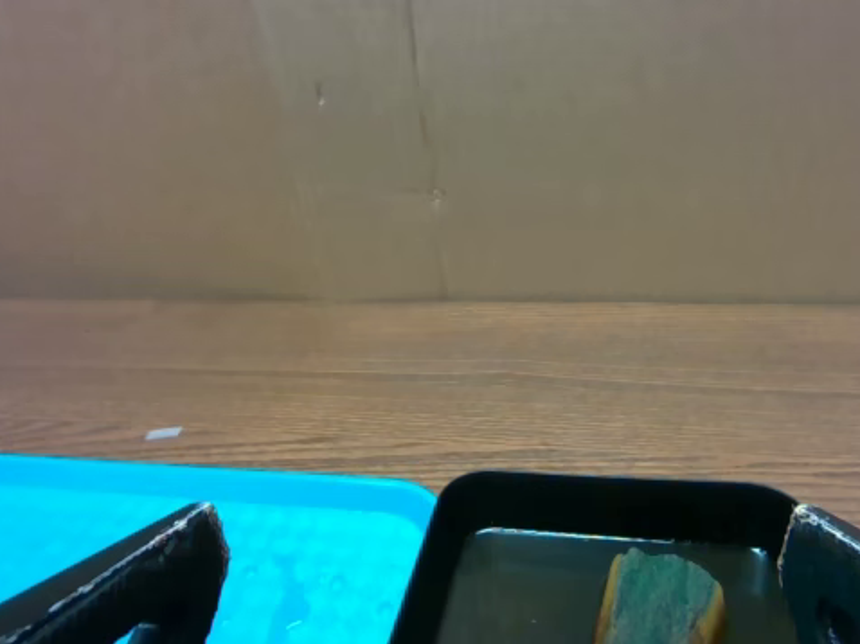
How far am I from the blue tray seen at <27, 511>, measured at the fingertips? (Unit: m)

0.430 m

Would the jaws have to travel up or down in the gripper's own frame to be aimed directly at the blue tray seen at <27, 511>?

down

